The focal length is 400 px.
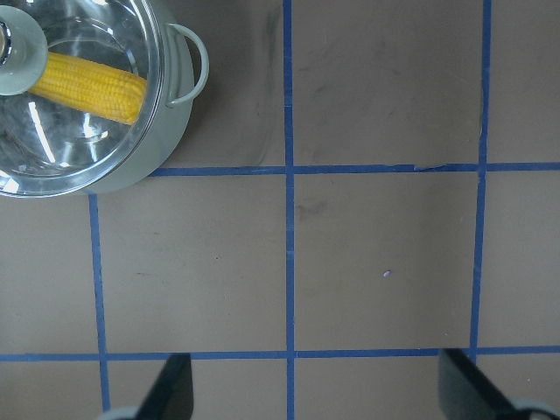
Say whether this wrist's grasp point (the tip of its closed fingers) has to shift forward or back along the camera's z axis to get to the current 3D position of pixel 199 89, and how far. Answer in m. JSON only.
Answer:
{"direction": "forward", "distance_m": 0.201}

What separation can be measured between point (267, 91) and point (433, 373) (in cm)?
41.8

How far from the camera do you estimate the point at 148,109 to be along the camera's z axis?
357 mm

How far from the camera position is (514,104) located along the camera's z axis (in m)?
0.49

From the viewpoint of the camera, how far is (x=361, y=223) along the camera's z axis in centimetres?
50.3

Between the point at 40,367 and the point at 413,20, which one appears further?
the point at 40,367

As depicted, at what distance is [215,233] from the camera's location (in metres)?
0.51

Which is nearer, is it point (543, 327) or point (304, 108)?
point (304, 108)

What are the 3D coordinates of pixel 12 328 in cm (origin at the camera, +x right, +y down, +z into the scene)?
(-35.3, 15.7, 52.0)

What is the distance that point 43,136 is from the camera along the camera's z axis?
0.44 meters

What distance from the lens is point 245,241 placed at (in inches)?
19.92

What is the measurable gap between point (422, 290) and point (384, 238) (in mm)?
84

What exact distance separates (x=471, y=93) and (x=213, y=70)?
30.9cm

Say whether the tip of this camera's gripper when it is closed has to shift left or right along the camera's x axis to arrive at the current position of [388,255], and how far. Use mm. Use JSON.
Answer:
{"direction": "right", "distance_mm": 119}

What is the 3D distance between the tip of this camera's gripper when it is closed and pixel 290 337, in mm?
378

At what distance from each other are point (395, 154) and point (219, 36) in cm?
25.3

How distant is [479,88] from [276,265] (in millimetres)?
326

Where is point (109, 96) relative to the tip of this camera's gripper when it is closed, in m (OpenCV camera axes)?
(-0.182, -0.168, 0.235)

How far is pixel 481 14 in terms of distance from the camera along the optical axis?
1.550 feet

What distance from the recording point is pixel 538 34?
18.71 inches

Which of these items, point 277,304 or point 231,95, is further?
point 277,304

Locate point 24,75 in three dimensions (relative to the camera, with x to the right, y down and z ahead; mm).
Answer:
(-208, -105, 321)

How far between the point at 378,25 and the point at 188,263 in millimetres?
368

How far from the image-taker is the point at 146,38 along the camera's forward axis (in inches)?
13.97

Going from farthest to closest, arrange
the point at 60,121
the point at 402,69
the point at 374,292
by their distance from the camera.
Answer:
the point at 374,292 > the point at 402,69 > the point at 60,121

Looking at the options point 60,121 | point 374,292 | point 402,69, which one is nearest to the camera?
point 60,121

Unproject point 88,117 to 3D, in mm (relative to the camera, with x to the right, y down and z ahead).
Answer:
(-217, -99, 446)
